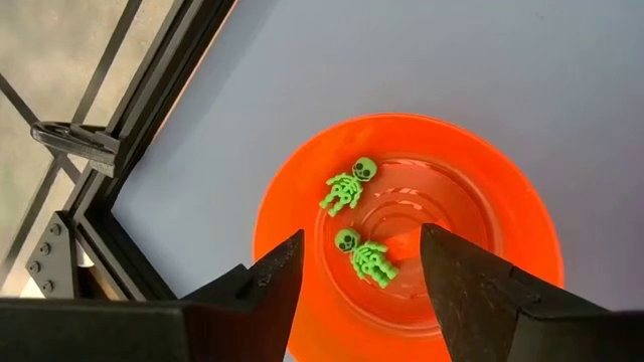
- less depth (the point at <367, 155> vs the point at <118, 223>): the point at <367, 155>
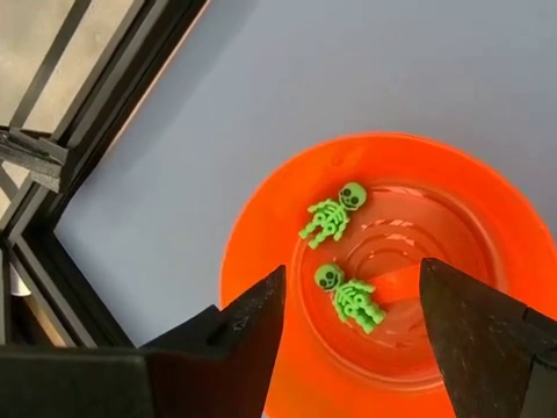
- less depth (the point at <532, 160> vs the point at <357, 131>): the point at <532, 160>
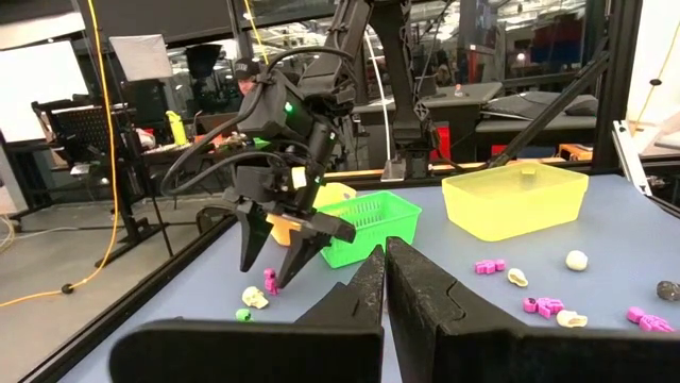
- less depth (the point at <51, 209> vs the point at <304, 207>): the point at <304, 207>
